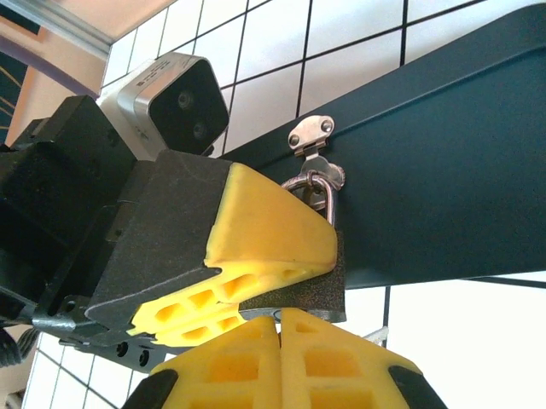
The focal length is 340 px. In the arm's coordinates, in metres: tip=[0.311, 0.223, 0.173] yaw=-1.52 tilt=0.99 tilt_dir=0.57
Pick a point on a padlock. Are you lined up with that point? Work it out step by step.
Padlock: pixel (319, 296)
Where the gripper would land if lowered vertically: (435, 327)
Error right in the picture ≈ 0.009 m (measured parallel to the ground, though from here the point appears left of the landing spot)
Error up in the picture ≈ 0.010 m
Picture right, in the arm's axes = (cos(yaw), sin(yaw)) = (cos(-1.52), sin(-1.52)) = (0.051, -0.999)
Picture up, in the arm's axes = (-sin(yaw), cos(yaw)) = (0.999, 0.051)
Move = error right × picture right + error up × picture up = 0.009 × (0.051, -0.999) + 0.010 × (0.999, 0.051) = (0.010, -0.008) m
Goal = tip + move = (0.311, 0.223) + (0.010, -0.008) = (0.321, 0.215) m
Length of the move = √(0.010² + (-0.008)²) = 0.013 m
Lined up (within 0.02 m)? 0.013 < 0.02, so yes
